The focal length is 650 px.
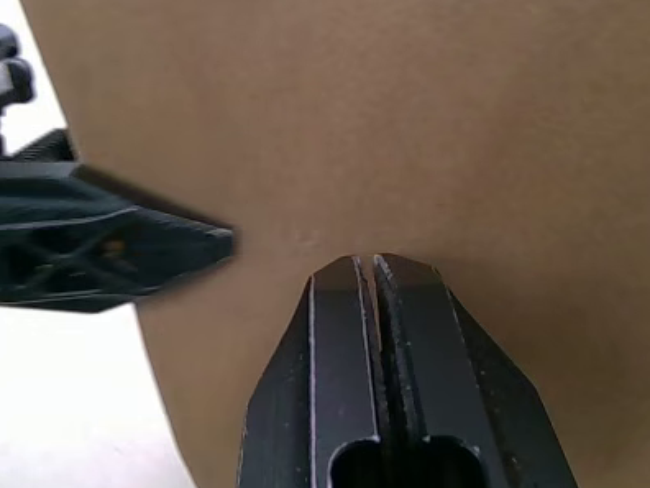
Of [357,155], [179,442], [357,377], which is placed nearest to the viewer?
[357,377]

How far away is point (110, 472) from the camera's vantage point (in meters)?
0.21

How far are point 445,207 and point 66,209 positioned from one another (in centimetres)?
6.5

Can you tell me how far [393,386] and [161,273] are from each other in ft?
0.18

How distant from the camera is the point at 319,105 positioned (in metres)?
0.09

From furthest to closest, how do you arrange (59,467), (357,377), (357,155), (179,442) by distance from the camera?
(59,467), (179,442), (357,155), (357,377)

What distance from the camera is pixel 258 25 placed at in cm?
9.0

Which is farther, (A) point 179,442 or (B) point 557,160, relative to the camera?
(A) point 179,442

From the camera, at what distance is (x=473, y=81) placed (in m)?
0.09

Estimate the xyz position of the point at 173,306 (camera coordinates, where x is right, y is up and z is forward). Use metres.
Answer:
(-0.028, -0.012, 0.120)

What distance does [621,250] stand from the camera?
0.290ft

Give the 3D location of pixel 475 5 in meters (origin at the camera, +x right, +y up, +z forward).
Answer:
(0.019, 0.030, 0.080)

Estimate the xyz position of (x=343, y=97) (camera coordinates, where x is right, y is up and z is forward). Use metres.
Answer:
(0.003, 0.021, 0.092)

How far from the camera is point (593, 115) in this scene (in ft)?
0.27

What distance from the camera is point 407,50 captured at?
0.09 m

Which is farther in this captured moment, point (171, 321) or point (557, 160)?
point (171, 321)

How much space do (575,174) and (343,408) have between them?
4.5cm

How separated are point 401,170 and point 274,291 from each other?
0.03 m

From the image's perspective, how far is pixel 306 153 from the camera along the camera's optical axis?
9.8 cm

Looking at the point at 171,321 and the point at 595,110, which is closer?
the point at 595,110

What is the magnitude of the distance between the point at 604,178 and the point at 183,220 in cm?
6.4

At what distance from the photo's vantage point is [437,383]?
2.63 inches
